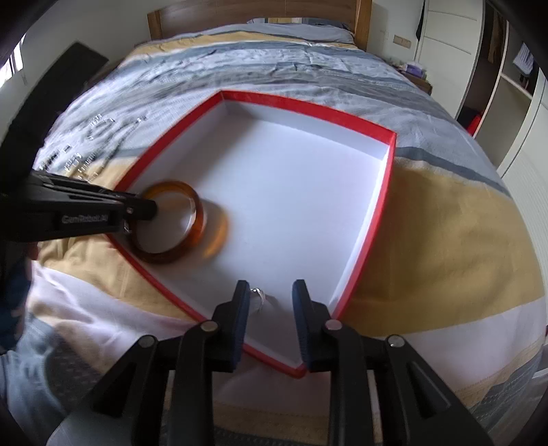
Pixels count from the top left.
Input: What depth would a depth sensor at the camera report for pixel [131, 244]?
Output: 146 millimeters
Input: Report the depth value at pixel [392, 307].
Output: 119 millimeters
Input: Please compute the straight-line distance between pixel [277, 238] and pixel [277, 304].
Output: 49 millimeters
Input: How far back from the lens is pixel [285, 308]?
Output: 130 millimeters
Input: Estimate depth: pixel [277, 238].
Output: 158 millimeters
